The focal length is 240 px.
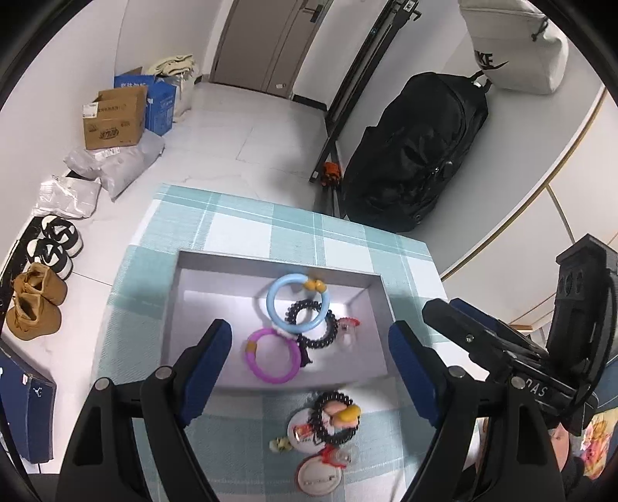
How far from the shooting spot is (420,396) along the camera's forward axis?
0.070 metres

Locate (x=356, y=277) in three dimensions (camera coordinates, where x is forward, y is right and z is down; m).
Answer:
(0.216, 0.044, 0.013)

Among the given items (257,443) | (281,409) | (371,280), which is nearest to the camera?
(257,443)

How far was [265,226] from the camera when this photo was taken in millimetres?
289

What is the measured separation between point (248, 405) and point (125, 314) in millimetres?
134

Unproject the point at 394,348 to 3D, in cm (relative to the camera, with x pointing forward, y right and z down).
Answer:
(10.0, 4.0, 4.0)

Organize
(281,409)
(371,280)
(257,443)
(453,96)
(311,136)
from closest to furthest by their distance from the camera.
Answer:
(257,443) < (281,409) < (371,280) < (453,96) < (311,136)

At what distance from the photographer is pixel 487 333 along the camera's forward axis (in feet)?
0.338

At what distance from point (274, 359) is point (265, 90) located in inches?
97.24

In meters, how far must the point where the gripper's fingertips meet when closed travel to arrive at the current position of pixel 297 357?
0.079

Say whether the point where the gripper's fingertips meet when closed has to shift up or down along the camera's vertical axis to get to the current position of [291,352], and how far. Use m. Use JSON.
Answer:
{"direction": "down", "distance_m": 0.044}

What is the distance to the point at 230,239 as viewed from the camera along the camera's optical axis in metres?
0.258

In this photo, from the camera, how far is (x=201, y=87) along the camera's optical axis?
5.115ft

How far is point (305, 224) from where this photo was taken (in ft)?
1.047

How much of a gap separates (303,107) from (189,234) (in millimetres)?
2239

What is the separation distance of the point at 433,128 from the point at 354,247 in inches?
11.18

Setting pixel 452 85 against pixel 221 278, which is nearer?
pixel 221 278

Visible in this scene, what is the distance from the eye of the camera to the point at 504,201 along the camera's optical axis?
31.5 centimetres

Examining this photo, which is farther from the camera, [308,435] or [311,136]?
[311,136]

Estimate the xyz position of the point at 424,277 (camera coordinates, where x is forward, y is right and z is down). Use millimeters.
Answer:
(345, 184, 22)

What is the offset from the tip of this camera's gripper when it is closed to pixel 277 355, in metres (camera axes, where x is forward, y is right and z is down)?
(0.067, -0.027, 0.047)

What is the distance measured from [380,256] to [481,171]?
0.313 meters

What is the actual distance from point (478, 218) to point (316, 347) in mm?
403

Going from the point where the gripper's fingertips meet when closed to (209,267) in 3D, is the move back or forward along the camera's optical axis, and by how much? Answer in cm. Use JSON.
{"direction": "forward", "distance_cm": 4.9}

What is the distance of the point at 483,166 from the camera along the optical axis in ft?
1.191

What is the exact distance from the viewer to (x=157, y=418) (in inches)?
1.84

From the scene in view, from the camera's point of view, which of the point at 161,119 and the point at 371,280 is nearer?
the point at 371,280
